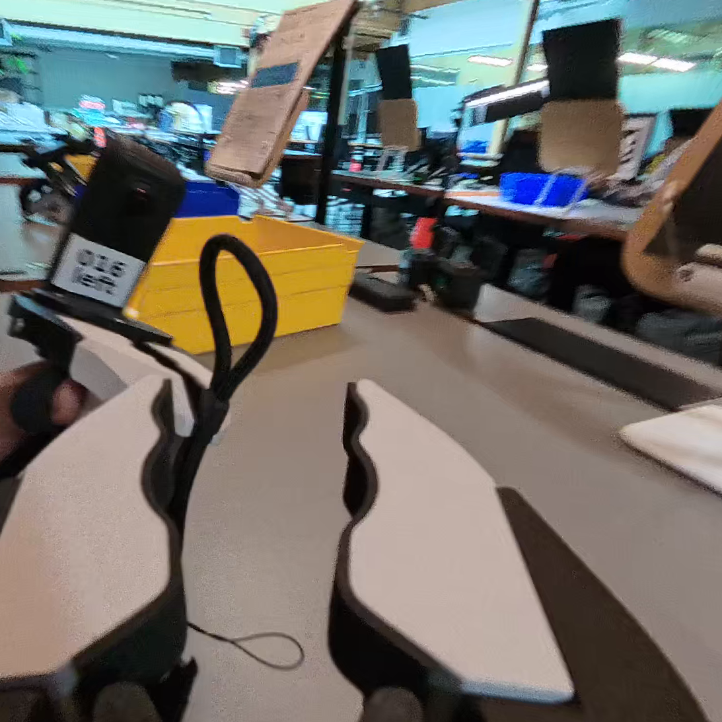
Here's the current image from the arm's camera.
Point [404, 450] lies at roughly 10 cm from the camera.
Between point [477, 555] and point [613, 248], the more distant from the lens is point [613, 248].
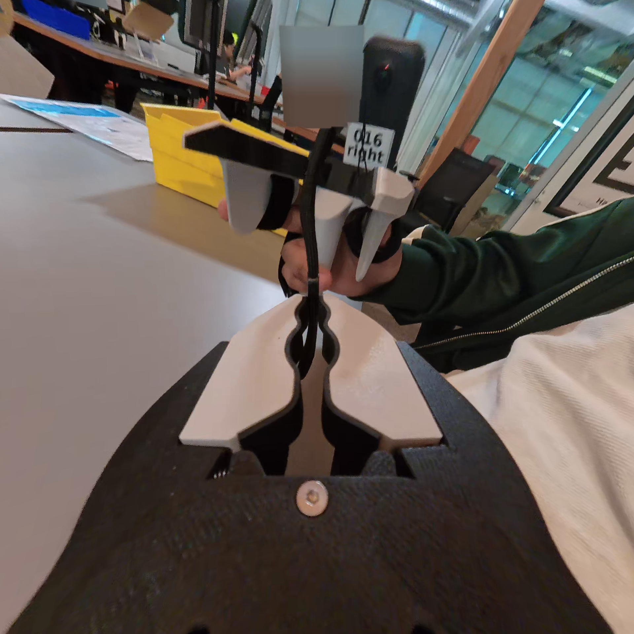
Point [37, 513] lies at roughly 12 cm from the camera.
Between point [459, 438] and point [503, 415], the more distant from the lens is point [503, 415].
